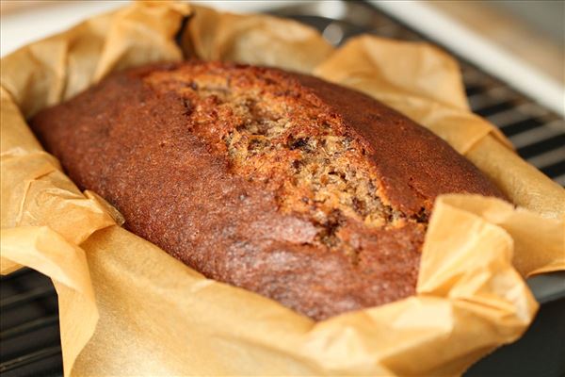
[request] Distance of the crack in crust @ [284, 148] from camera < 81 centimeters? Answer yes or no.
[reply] yes
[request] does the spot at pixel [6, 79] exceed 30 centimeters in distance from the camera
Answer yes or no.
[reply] yes
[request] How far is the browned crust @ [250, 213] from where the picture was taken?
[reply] 51.9 centimeters
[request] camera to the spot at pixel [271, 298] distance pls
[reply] 49.6 centimeters
